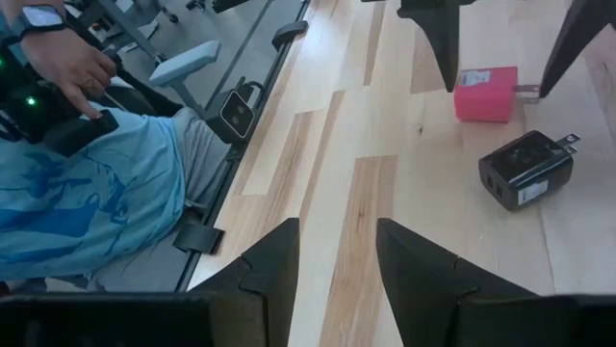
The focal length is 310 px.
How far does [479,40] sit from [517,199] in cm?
19.5

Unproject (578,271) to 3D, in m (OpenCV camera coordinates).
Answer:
(0.149, 0.053, 0.171)

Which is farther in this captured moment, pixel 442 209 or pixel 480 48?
pixel 480 48

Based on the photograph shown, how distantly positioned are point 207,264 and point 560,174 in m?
0.281

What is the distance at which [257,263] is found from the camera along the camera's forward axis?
0.232ft

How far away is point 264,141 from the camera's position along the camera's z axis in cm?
36.5

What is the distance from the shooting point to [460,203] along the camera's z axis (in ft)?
0.730

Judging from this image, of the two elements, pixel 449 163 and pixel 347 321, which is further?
pixel 449 163

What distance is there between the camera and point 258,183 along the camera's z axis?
0.327 meters

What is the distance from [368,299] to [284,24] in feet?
1.565

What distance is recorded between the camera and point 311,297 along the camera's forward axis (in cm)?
23.1

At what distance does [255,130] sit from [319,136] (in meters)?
0.096

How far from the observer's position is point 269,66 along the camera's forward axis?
539 mm

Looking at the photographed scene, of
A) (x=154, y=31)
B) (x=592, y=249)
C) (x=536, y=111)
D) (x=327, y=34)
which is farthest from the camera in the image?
(x=154, y=31)

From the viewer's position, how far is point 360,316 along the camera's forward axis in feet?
0.681

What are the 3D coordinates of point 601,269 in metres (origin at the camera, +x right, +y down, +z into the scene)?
(0.158, 0.050, 0.168)

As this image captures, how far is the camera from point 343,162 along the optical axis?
0.293 metres
